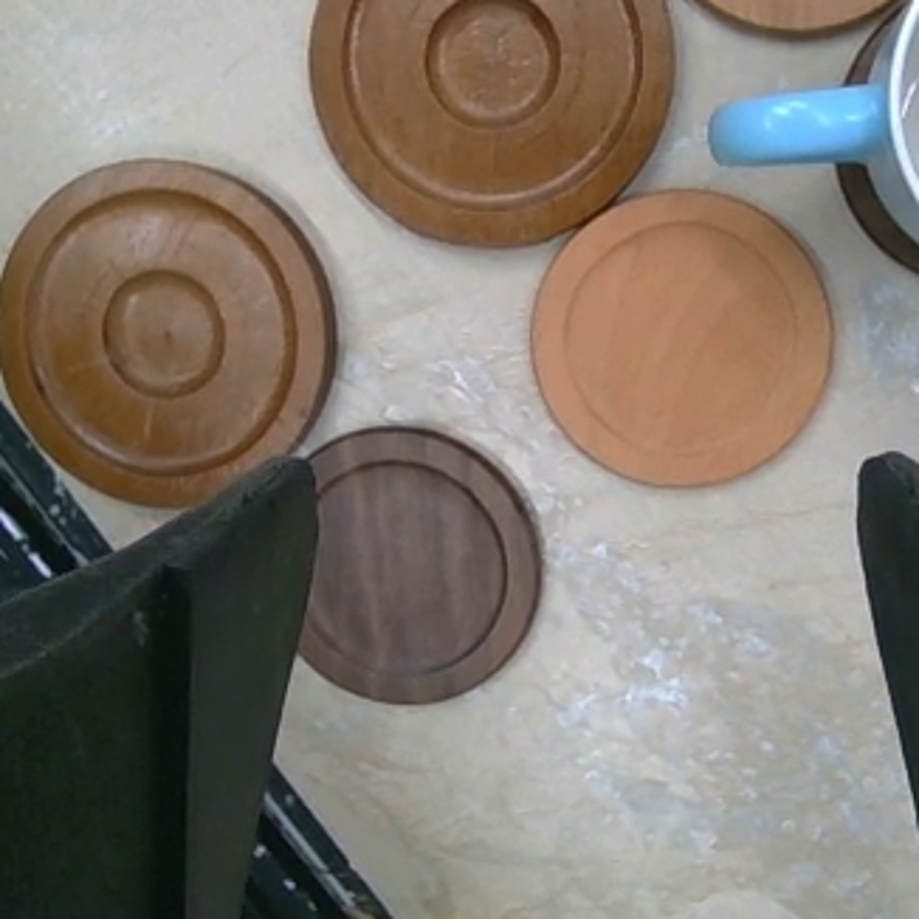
### In which lateral direction, left or right, does the bare light brown coaster seen at <164, 328> sit relative to the gripper?
left

### With 9.4 inches more along my pointing direction, would I still be short of the bare light brown coaster seen at <164, 328>? Write 1 for yes and 0 for no.
0

